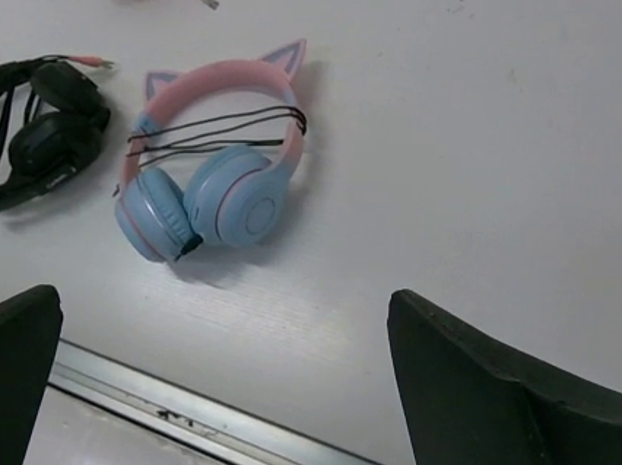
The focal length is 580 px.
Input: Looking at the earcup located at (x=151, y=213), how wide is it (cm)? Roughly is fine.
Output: It's about 6 cm across.
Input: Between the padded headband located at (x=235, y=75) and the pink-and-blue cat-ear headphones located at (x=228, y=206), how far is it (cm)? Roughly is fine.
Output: roughly 17 cm
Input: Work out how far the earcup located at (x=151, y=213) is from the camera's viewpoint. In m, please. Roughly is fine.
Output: Estimated at 0.47 m.
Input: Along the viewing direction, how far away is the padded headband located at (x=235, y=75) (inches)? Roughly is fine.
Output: It's about 22 in away.
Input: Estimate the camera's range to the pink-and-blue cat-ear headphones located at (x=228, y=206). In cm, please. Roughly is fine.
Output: 45 cm.
